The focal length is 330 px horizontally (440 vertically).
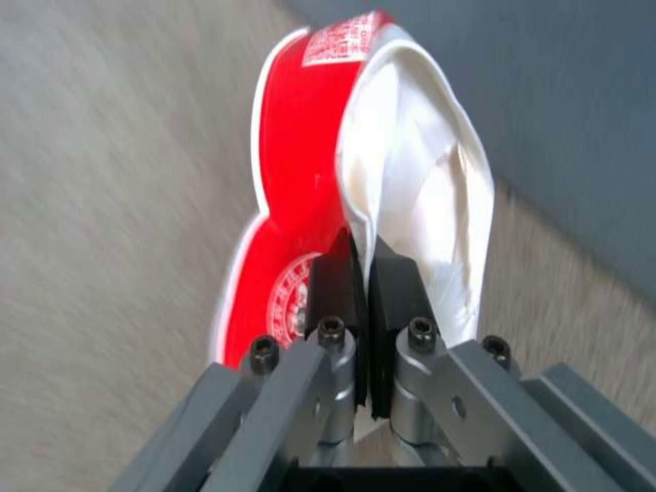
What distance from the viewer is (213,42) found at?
28.2 cm

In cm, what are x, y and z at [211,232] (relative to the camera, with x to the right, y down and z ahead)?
(-7.9, -0.7, 22.2)

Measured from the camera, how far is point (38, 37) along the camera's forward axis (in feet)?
0.953

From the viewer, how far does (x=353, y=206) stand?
12.5 centimetres

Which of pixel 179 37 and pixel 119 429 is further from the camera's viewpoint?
pixel 179 37

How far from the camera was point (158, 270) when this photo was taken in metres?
0.214

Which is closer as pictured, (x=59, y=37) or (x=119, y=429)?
(x=119, y=429)

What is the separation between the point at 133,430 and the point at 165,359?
0.032 meters

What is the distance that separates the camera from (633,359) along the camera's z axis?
0.187 meters

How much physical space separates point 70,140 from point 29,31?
4.59 inches

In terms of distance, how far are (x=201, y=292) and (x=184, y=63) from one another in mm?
156

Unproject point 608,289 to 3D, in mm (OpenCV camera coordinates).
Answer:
(170, 19, 199)

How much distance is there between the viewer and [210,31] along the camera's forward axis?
28.7cm

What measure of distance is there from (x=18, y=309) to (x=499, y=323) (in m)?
0.300

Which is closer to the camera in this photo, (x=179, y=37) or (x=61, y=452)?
(x=61, y=452)

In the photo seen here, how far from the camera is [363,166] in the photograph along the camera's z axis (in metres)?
0.126

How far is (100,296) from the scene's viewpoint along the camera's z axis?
210 millimetres

